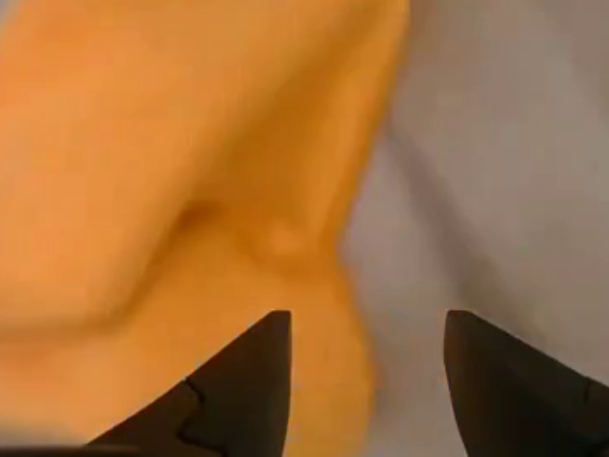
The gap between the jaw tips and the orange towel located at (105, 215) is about 0.09 metres.
